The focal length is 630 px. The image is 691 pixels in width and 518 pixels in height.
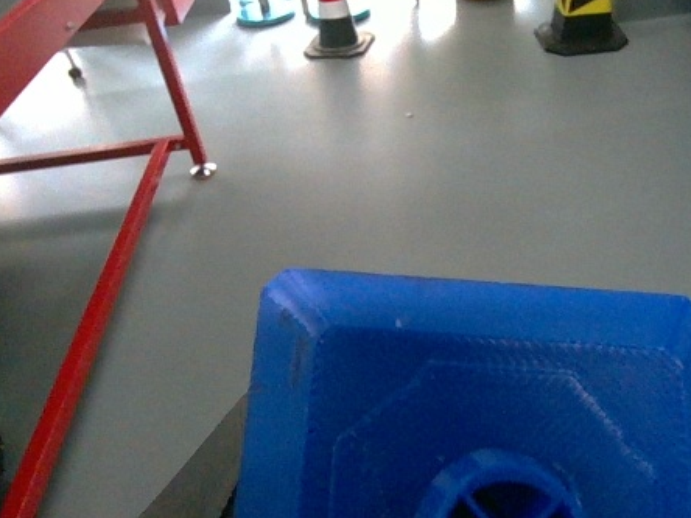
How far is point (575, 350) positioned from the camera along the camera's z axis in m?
0.062

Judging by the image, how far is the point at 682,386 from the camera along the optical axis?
0.201 feet

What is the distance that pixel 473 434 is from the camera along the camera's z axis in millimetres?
62

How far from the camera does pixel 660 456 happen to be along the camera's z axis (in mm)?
61

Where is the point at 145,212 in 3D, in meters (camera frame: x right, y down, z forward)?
(-0.573, -0.136, 1.836)

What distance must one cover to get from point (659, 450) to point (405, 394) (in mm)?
26

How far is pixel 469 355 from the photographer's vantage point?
0.204 feet

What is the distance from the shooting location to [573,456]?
0.061 meters

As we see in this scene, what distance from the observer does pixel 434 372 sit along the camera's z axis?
0.063m

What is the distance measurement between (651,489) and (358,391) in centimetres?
3.0

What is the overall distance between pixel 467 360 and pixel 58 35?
1.371 metres

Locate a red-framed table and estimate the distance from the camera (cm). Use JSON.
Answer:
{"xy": [14, 47], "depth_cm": 108.1}

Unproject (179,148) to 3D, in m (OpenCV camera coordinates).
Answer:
(-0.545, -0.367, 2.092)

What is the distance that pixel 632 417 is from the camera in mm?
61

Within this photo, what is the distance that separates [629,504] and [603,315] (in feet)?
0.061
